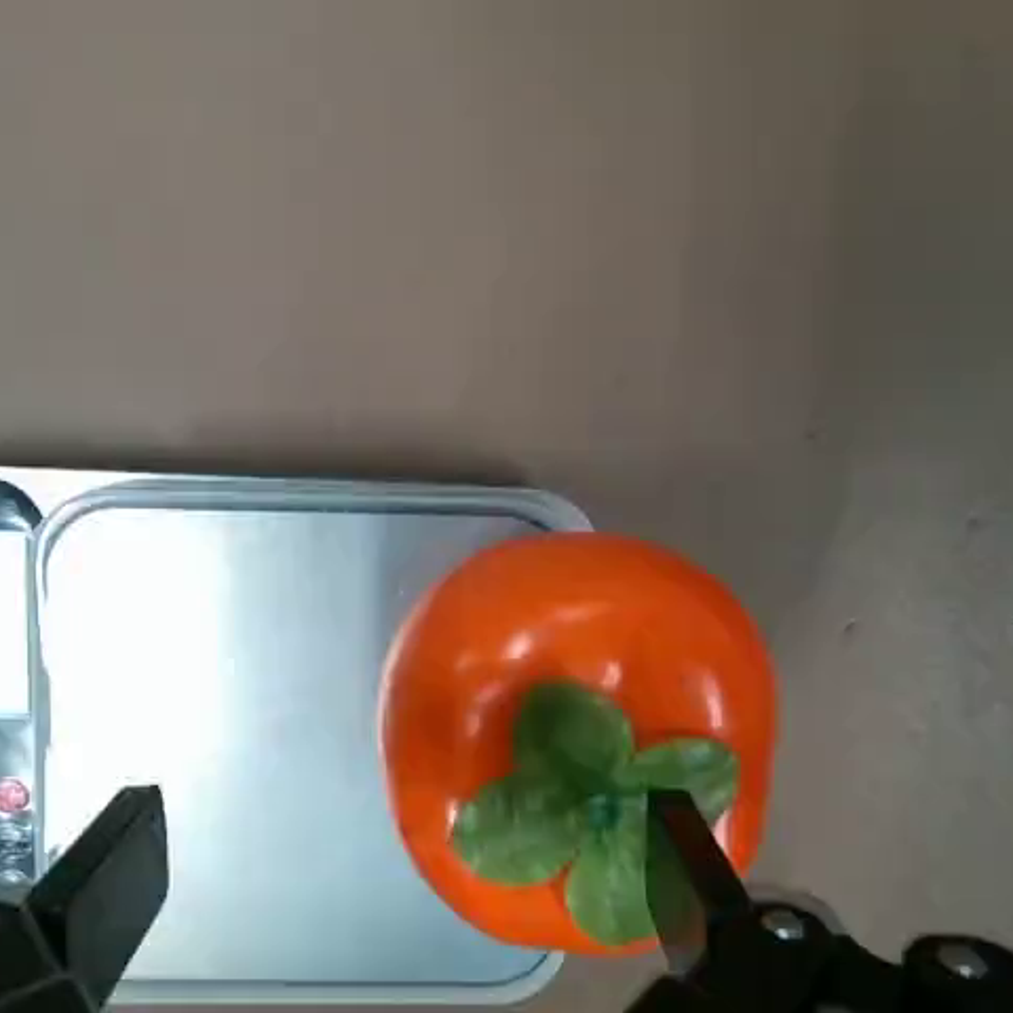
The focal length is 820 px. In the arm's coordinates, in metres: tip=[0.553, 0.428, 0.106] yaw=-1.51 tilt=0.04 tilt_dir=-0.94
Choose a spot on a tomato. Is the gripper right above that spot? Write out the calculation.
Tomato: at (579, 729)
Going straight down, the gripper lands at: (412, 785)
Offset right in the picture ≈ 0.032 m
Offset up in the picture ≈ 0.014 m
Picture right, in the arm's axes = (cos(yaw), sin(yaw)) = (cos(-1.51), sin(-1.51)) = (0.061, -0.998)
Picture up, in the arm's axes = (-sin(yaw), cos(yaw)) = (0.998, 0.061)
Move = offset right × picture right + offset up × picture up = 0.032 × (0.061, -0.998) + 0.014 × (0.998, 0.061) = (0.016, -0.031) m
New position = tip + move = (0.553, 0.428) + (0.016, -0.031) = (0.569, 0.397) m
Length of the move = √(0.016² + (-0.031)²) = 0.035 m
Lined up (within 0.02 m)? 0.035 ≥ 0.02, so no
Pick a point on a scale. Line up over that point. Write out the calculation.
Scale: at (231, 729)
Going straight down, the gripper lands at: (412, 785)
Offset right in the picture ≈ -0.051 m
Offset up in the picture ≈ -0.011 m, after correcting for the viewing angle (in raw pixels, the point is above the landing spot)
Picture right, in the arm's axes = (cos(yaw), sin(yaw)) = (cos(-1.51), sin(-1.51)) = (0.061, -0.998)
Picture up, in the arm's axes = (-sin(yaw), cos(yaw)) = (0.998, 0.061)
Move = offset right × picture right + offset up × picture up = -0.051 × (0.061, -0.998) + (-0.011) × (0.998, 0.061) = (-0.014, 0.050) m
New position = tip + move = (0.553, 0.428) + (-0.014, 0.050) = (0.539, 0.478) m
Length of the move = √((-0.014)² + 0.050²) = 0.052 m
Lined up before the move (within 0.02 m)? 0.052 ≥ 0.02, so no
